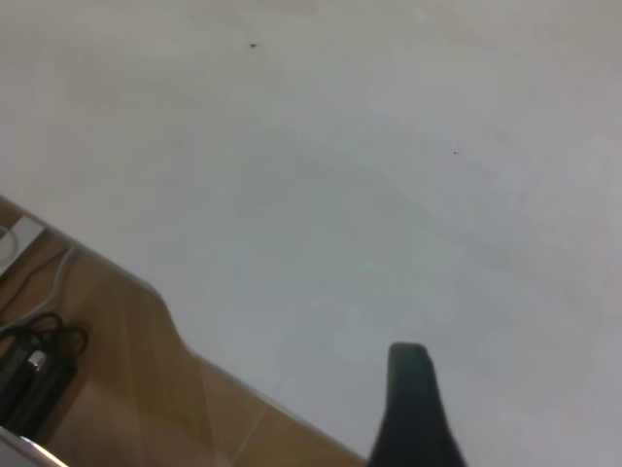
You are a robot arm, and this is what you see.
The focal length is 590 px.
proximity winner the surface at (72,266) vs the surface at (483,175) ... The surface at (483,175).
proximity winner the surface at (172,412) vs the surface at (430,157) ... The surface at (430,157).
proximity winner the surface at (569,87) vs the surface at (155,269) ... The surface at (155,269).
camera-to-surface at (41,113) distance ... 52 cm.
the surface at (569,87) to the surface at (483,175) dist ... 14 cm.
